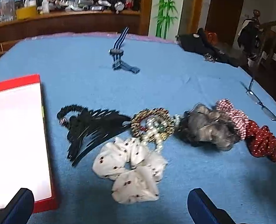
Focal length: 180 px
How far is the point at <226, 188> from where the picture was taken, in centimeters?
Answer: 22 cm.
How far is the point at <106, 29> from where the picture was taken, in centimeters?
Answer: 79 cm.
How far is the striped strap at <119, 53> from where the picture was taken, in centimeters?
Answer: 50 cm.
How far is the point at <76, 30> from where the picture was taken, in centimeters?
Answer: 75 cm.
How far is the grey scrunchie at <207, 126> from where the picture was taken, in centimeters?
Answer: 23 cm.
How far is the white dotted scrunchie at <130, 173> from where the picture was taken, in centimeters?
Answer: 18 cm.
